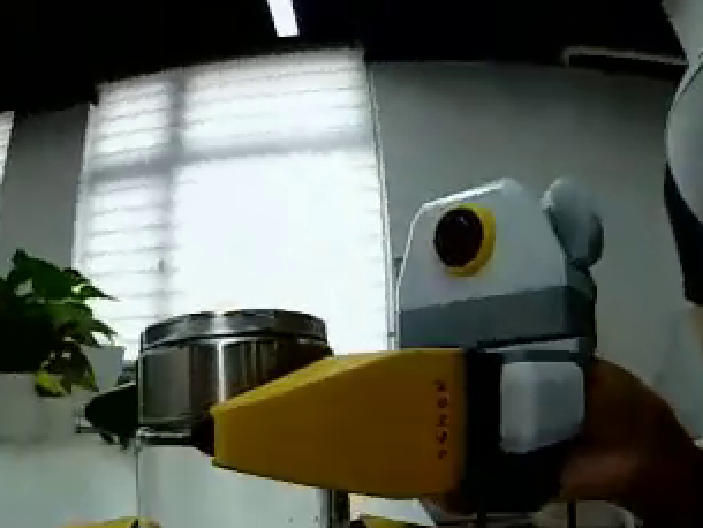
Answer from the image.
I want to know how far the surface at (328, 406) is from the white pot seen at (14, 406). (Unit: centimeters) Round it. 86
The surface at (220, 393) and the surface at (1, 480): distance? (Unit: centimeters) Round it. 56
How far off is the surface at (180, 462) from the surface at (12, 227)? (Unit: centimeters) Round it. 312
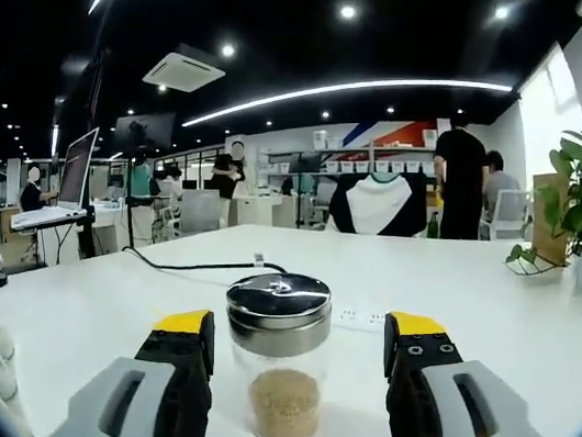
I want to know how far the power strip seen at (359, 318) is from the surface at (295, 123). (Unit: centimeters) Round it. 551
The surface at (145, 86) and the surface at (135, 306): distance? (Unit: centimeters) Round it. 430
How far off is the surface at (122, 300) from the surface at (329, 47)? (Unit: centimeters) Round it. 350
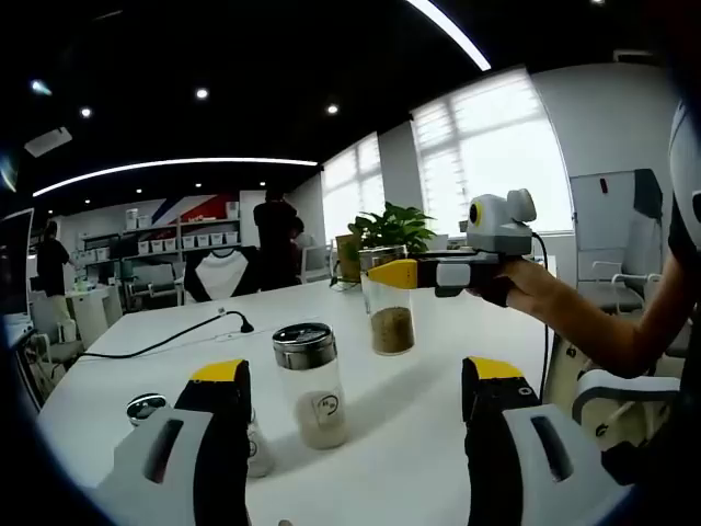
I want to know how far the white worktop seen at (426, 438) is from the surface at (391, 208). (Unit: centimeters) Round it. 92
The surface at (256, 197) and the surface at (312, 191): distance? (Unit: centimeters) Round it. 139
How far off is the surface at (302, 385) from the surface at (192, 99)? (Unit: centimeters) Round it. 335
